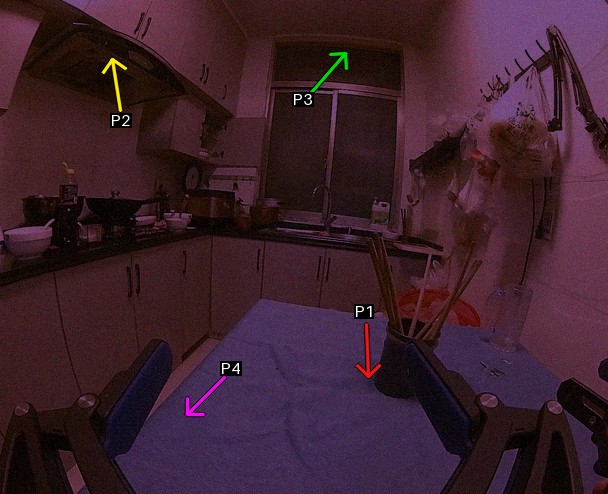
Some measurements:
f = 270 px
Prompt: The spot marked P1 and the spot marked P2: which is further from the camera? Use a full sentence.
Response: For the spot marked P1 versus the spot marked P2, the deeper object is the spot marked P2.

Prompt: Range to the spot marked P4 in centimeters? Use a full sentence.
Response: The spot marked P4 lies at roughly 24.9 centimeters from the camera.

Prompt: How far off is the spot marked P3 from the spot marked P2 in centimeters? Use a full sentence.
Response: From the spot marked P2 to the spot marked P3 it is 200.0 centimeters.

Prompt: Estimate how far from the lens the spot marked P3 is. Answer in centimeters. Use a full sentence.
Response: The distance from the camera to the spot marked P3 is 200.4 centimeters.

